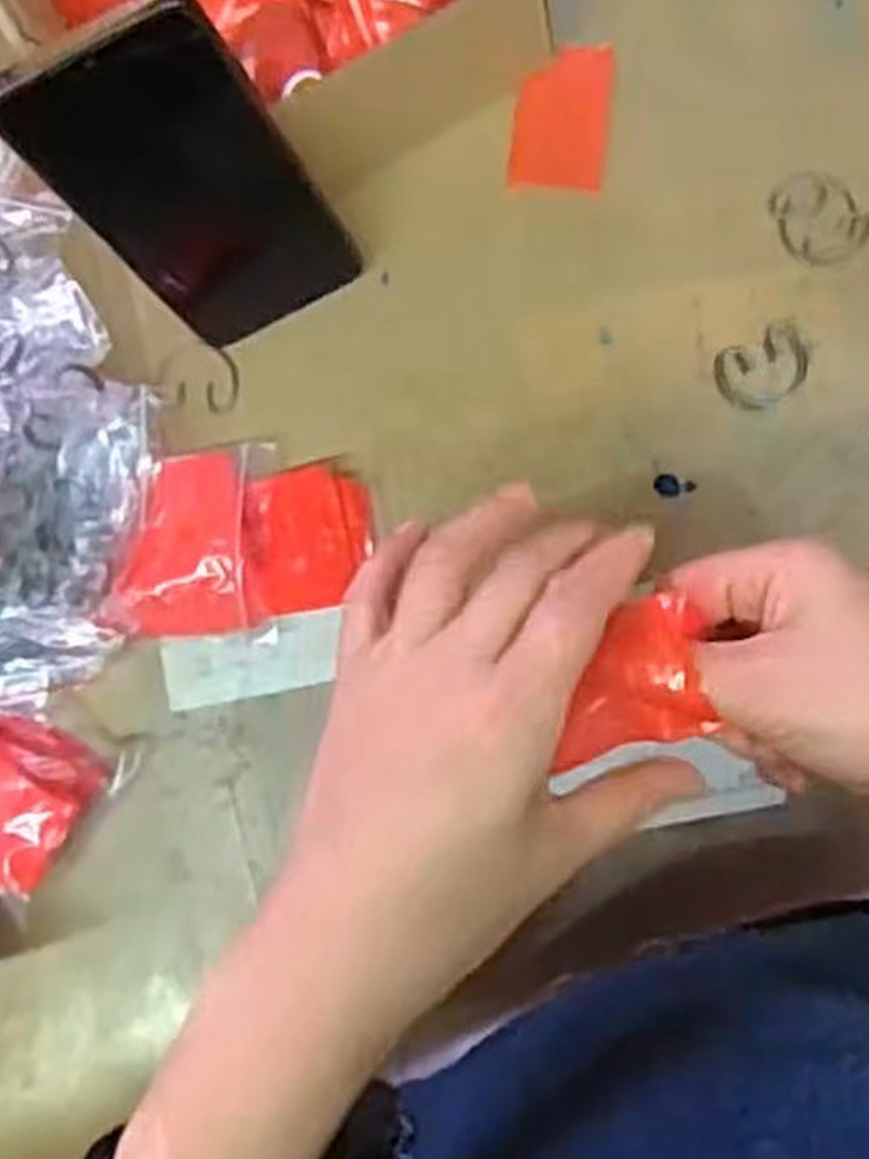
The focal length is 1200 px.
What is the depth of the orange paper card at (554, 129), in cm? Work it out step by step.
Edge pixels: (569, 46), (554, 191)
Real size ≈ 6.3 cm
Size in pixels = √((569 − 554)² + (191 − 46)²) = 146 px
Depth = focal length × real size / size in pixels = 1200 × 6.3 / 146 = 51.8 cm
